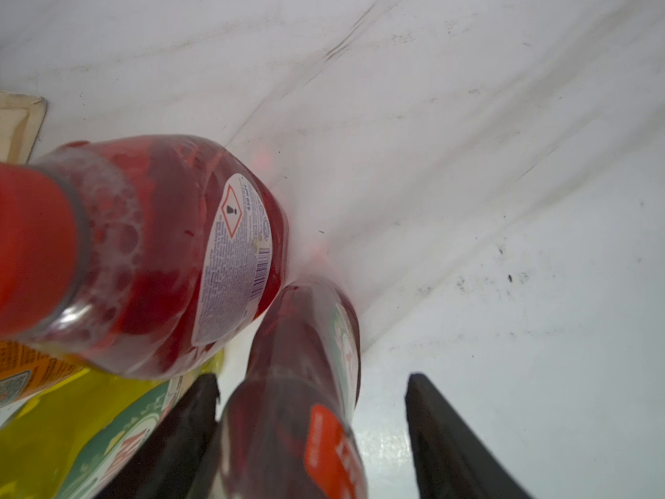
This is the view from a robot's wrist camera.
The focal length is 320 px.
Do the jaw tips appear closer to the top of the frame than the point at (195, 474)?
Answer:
yes
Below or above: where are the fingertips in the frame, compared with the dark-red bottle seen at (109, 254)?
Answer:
below
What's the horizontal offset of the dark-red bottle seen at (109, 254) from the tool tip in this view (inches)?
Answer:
1.7 left
